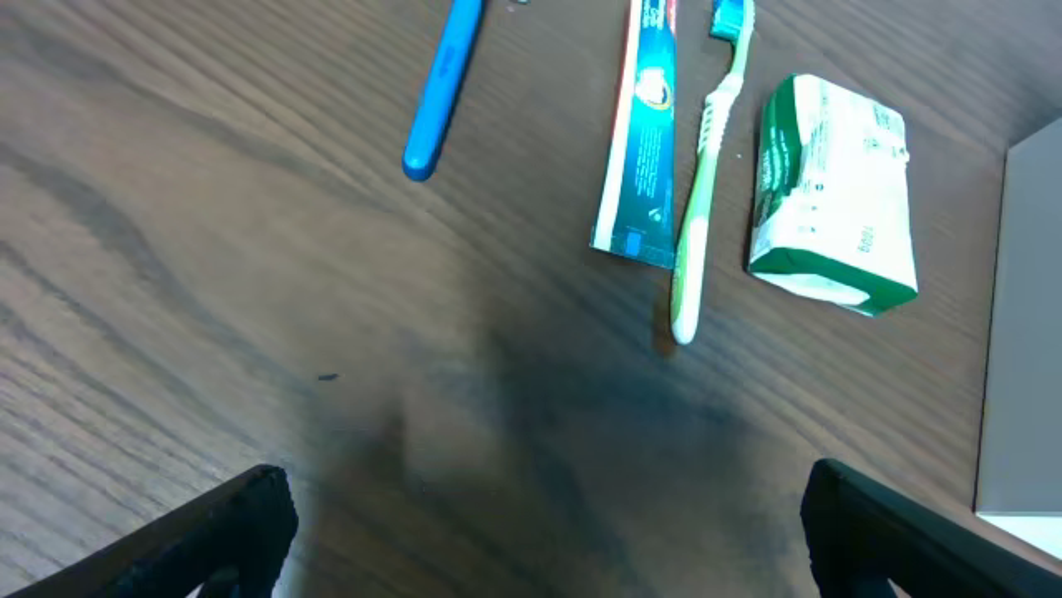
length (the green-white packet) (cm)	8.6
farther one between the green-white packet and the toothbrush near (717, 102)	toothbrush
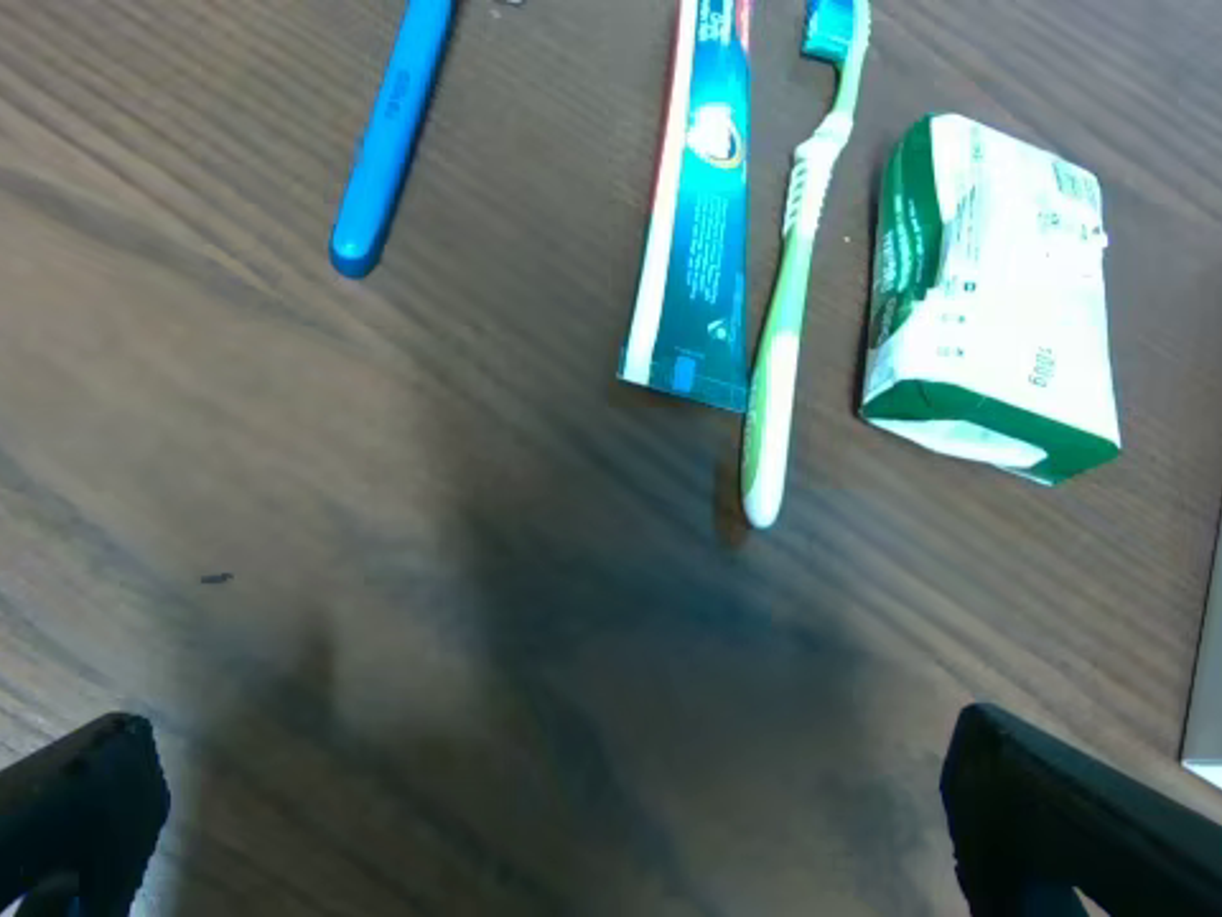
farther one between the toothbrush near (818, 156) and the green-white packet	toothbrush
